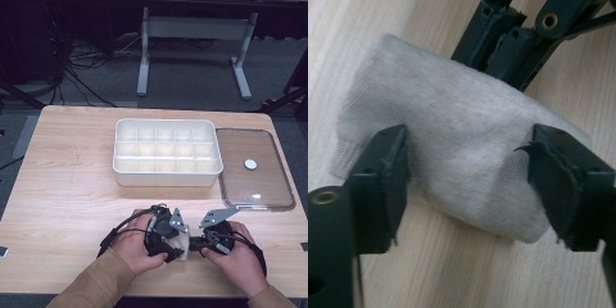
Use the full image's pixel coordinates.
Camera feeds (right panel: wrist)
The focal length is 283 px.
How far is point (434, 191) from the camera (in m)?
0.106
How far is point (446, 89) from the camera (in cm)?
10.3
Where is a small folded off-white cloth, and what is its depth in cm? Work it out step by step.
Position in the image: (460, 152)
Edges: (434, 204), (487, 75)
Size in the image = sqrt((487 - 434)^2 + (204 - 75)^2) = 139 px
Real size: about 5.1 cm
Distance = focal length * real size / size in the image = 283 * 5.1 / 139 = 10.4 cm
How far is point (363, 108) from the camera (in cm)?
9.6
